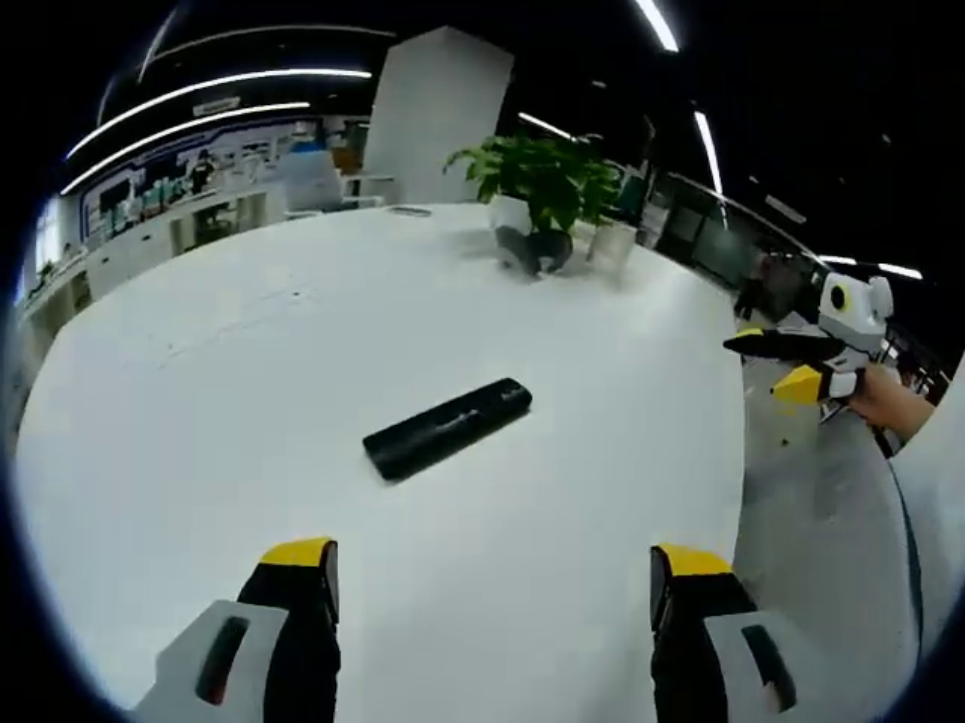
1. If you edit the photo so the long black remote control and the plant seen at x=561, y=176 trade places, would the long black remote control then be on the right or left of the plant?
right
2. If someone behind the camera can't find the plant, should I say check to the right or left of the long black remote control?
right
